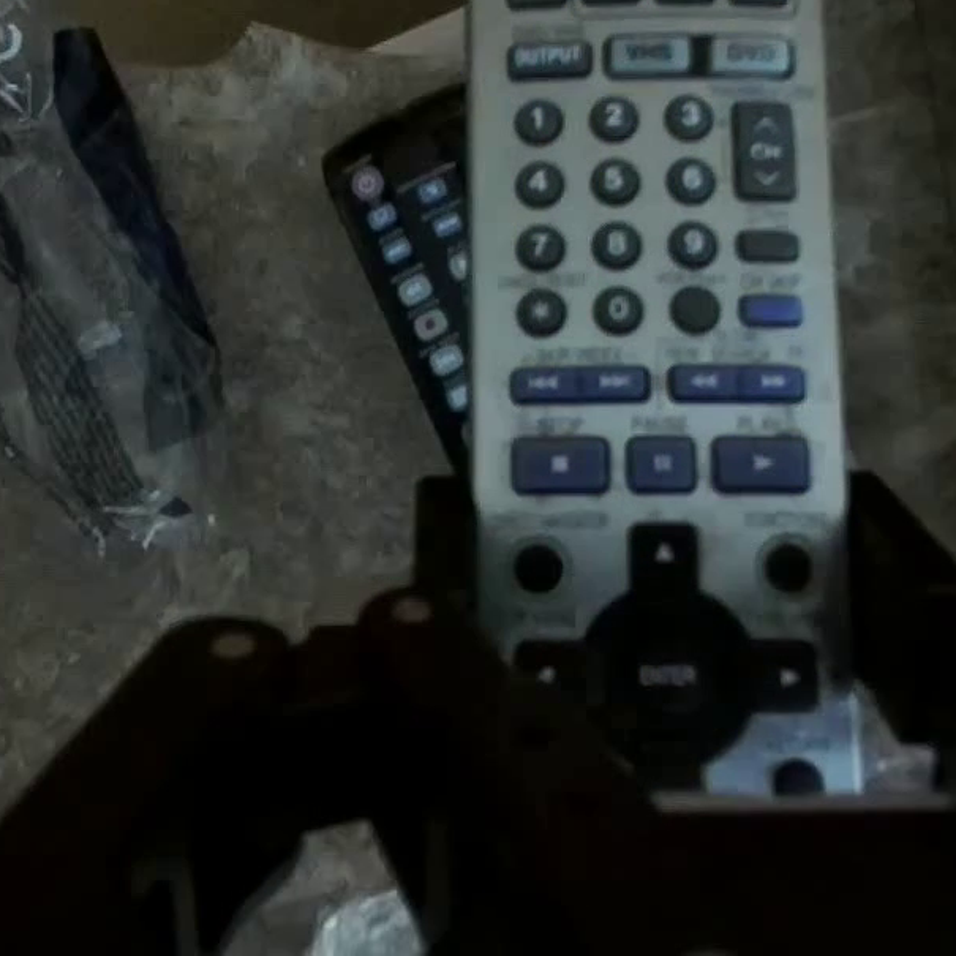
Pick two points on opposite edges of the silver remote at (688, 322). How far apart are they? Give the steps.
Actual size ≈ 4.9 cm
Endpoints: (471, 333), (836, 316)
Size in pixels = sqrt((836 - 471)^2 + (333 - 316)^2) = 365 px
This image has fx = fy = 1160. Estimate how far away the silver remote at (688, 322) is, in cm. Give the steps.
Depth = focal length * actual size / size in pixels = 1160 * 4.9 / 365 = 15.6 cm
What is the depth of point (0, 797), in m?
0.328
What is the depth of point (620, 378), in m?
0.157
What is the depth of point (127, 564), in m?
0.324
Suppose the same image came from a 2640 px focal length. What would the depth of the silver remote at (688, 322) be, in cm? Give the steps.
Depth = focal length * actual size / size in pixels = 2640 * 4.9 / 365 = 35.4 cm
